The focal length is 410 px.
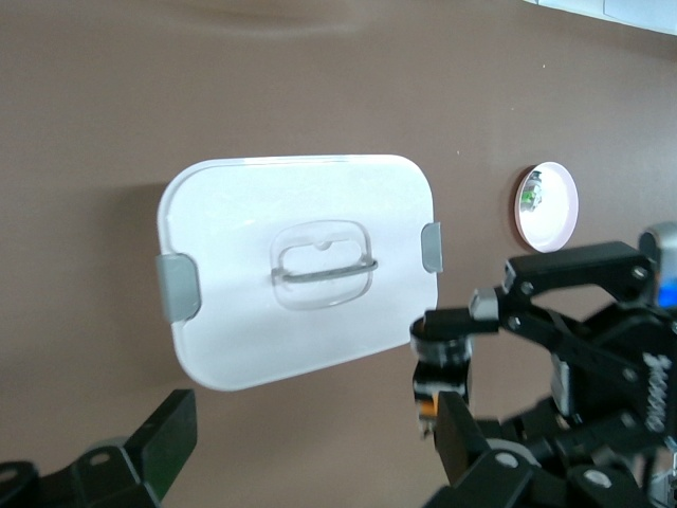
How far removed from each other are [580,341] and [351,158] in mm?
327

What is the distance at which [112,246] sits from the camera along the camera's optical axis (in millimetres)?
497

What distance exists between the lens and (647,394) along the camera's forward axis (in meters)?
0.20

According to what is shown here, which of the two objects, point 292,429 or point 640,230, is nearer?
point 292,429

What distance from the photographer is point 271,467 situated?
2.012 ft

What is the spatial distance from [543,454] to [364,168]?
0.34m

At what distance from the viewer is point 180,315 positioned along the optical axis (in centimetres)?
39.1

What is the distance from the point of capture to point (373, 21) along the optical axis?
0.64m

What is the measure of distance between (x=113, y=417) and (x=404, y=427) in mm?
462

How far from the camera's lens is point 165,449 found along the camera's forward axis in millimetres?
126

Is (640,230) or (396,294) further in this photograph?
(640,230)

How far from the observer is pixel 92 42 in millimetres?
472

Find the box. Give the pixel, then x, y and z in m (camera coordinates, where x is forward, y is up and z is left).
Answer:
(243, 318), at (0.424, -0.061, 0.101)

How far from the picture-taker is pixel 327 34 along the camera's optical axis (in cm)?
60.4

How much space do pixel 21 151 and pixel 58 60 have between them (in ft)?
0.36

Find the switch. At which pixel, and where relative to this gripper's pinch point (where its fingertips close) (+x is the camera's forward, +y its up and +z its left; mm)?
[437, 372], offset (55, 2, -61)

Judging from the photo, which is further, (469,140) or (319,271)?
(469,140)

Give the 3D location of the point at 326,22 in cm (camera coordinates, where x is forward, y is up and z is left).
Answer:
(60.1, 34.8, 2.3)

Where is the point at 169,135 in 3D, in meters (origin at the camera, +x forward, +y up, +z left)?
(0.517, 0.155, 0.218)
